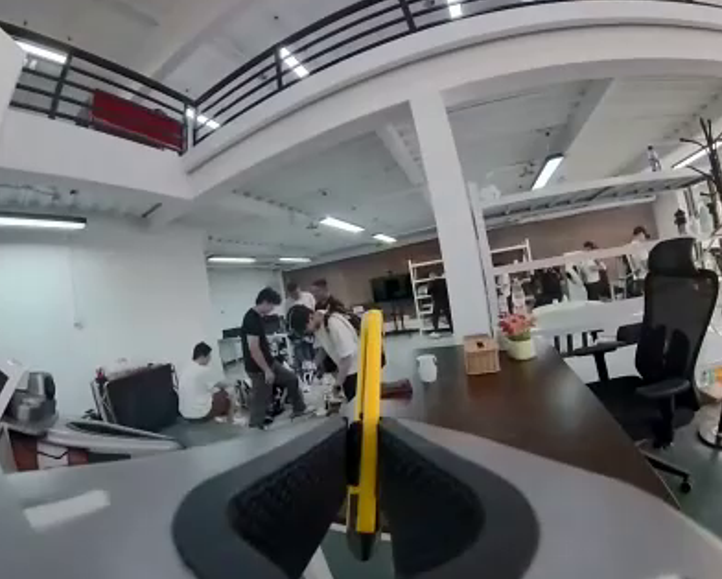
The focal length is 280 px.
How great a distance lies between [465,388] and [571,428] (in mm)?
397

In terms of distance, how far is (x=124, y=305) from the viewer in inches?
107.79

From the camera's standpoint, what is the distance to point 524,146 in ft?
8.857

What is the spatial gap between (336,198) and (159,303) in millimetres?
2807

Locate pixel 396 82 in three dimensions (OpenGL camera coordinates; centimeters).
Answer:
(22.9, 135.2, -155.4)

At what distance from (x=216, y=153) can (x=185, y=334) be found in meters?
2.532

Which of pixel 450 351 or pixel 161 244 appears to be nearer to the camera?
pixel 450 351

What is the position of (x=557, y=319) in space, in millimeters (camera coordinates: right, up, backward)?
(1300, -202, -1604)

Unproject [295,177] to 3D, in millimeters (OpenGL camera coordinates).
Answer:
(-759, 1291, -3045)

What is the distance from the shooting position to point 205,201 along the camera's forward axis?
2.554m

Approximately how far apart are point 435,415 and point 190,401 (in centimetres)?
288.8

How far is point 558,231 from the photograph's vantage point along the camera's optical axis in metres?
4.074

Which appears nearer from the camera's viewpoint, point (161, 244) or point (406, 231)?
point (161, 244)

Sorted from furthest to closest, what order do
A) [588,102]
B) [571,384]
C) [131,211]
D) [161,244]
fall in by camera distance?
1. [161,244]
2. [131,211]
3. [588,102]
4. [571,384]

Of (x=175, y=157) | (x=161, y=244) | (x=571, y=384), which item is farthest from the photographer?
(x=161, y=244)

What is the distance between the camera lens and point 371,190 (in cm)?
374.4

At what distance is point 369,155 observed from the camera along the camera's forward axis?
2772 millimetres

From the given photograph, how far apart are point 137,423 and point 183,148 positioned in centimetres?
293.1

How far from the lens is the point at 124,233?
109.84 inches

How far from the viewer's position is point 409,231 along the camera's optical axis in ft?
15.234

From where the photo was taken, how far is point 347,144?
98.72 inches

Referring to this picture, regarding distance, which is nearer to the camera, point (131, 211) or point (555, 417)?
point (555, 417)

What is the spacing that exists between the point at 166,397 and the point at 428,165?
10.969 feet
